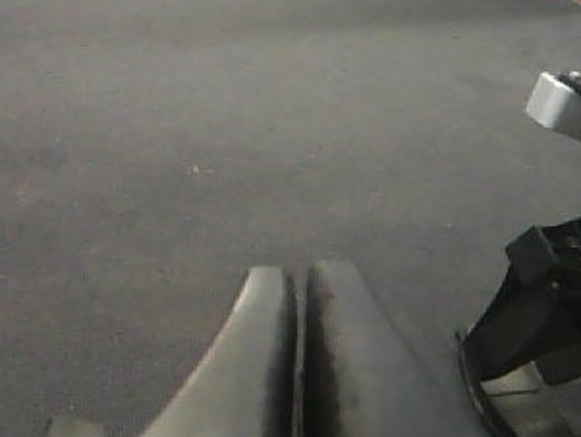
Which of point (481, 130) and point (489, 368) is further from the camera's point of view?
point (481, 130)

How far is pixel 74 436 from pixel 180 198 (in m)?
0.223

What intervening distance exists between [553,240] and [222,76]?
41.7 cm

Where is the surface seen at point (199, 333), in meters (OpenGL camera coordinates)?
(-0.049, -0.061, -0.525)

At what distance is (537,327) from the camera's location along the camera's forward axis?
467 millimetres

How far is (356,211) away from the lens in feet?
2.136

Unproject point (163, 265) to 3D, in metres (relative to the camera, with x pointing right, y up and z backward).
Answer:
(-0.075, -0.027, -0.570)

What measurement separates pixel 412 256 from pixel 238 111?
21.3 cm

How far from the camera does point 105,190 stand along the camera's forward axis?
62.9 cm

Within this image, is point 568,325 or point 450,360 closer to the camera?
point 568,325

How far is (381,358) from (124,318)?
44.2 centimetres

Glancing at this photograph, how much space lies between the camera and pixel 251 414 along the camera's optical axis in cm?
8.9

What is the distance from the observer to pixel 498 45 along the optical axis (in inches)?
37.88

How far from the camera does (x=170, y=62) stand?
32.18 inches

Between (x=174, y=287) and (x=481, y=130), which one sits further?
(x=481, y=130)

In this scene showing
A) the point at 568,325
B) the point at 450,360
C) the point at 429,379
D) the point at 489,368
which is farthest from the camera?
the point at 450,360

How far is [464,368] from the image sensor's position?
1.703 ft

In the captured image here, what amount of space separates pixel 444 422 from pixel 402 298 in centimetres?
49.0

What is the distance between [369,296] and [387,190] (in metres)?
0.570

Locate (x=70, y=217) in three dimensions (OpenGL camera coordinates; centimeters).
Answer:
(-13.6, 0.1, -59.7)

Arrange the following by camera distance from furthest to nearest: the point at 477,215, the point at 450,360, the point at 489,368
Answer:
the point at 477,215 > the point at 450,360 > the point at 489,368

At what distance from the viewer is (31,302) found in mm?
526

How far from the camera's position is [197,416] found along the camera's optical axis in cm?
8.8
